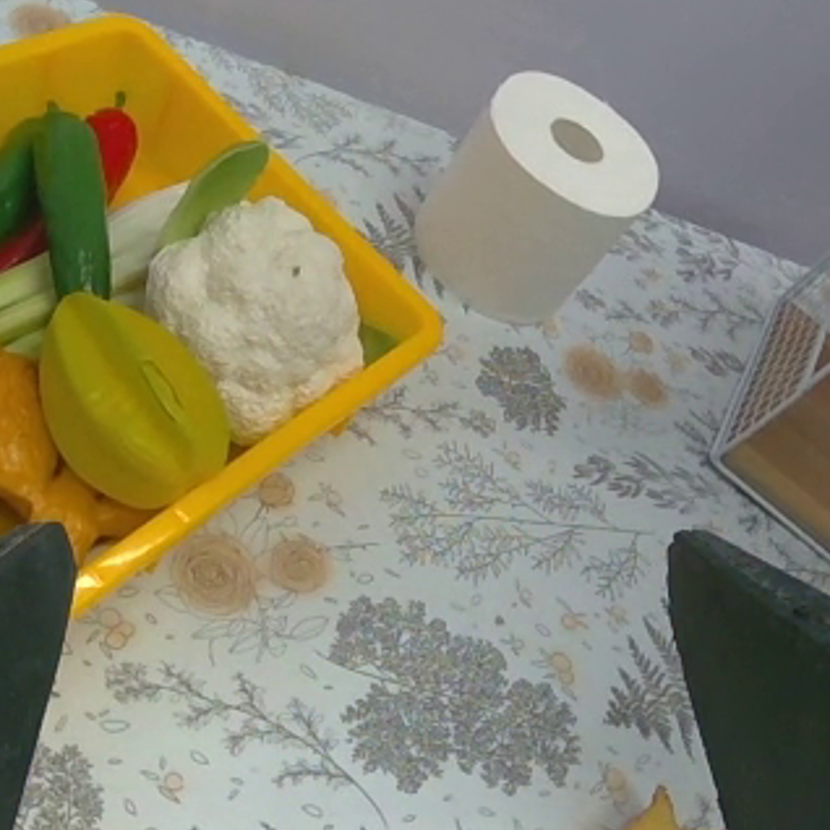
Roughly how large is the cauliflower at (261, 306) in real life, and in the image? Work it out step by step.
Physical size ~ 9.0 cm
Opposite edges: (207, 225), (322, 396)
Apparent size = sqrt((322 - 207)**2 + (396 - 225)**2) = 206 px
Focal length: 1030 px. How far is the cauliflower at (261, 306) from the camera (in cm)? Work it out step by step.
Depth = focal length * physical size / apparent size = 1030 * 9.0 / 206 = 45.0 cm
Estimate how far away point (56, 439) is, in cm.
40.5
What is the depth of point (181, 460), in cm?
39.2
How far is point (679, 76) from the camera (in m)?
0.695
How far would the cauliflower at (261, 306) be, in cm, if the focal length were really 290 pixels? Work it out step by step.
Depth = focal length * physical size / apparent size = 290 * 9.0 / 206 = 12.7 cm
